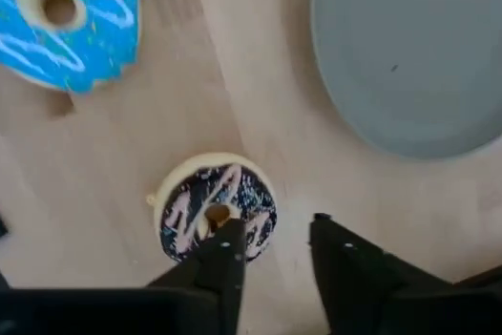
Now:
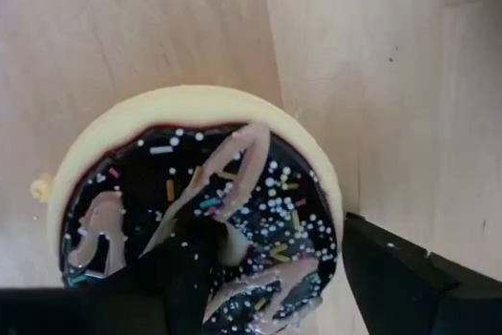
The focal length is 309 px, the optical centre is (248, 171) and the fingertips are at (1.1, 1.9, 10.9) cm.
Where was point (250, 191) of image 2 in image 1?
[237, 187]
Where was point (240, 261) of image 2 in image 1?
[239, 218]
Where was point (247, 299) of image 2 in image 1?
[246, 237]
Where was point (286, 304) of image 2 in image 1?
[260, 237]
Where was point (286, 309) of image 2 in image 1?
[261, 239]
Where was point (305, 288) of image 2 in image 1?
[267, 227]
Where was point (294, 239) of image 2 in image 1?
[257, 204]
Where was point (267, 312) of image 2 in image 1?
[253, 243]
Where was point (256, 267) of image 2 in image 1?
[246, 220]
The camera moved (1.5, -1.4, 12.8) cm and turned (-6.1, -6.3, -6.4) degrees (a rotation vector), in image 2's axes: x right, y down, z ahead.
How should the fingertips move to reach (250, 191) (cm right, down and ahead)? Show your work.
Same point in image 1: (237, 187)
Lens distortion: small, but the point shifts too little to triangulate reliably
Depth ~ 8.3 cm
Right of the camera = (x - centre x) * depth / focal length = (250 - 248) * 8.3 / 309 = 0.1 cm
Down from the camera = (y - centre y) * depth / focal length = (191 - 171) * 8.3 / 309 = 0.5 cm
Offset = (right, down, depth) - fingertips = (0.1, 0.5, 8.3) - (1.1, 1.9, 10.9) = (-1.0, -1.4, -2.6) cm
Between the fingers? no
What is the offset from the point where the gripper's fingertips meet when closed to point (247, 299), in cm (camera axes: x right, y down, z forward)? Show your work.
Same point in image 1: (246, 237)
Lens distortion: small
Without the rotation = (246, 237) rotated by (6.1, 6.3, 6.4) degrees = (274, 205)
Shift in y = 205 - 299 = -94 px
Pixels from centre = 205 - 171 = 34 px
Depth = (focal length * move down - pixels from centre * move ahead) / shift = (309 * (-1.4) - 34 * 12.8) / (-94) = (-432.6 - 435.2) / (-94) = -867.8 / (-94) = 9.2 cm
Right of the camera = (x - centre x) * depth / focal length = (247 - 248) * 9.2 / 309 = 0.0 cm
Down from the camera = (y - centre y) * depth / focal length = (299 - 171) * 9.2 / 309 = 3.8 cm
Offset = (right, down, depth) - fingertips = (0.0, 3.8, 9.2) - (1.1, 1.9, 10.9) = (-1.1, 1.9, -1.7) cm
Between the fingers? maybe
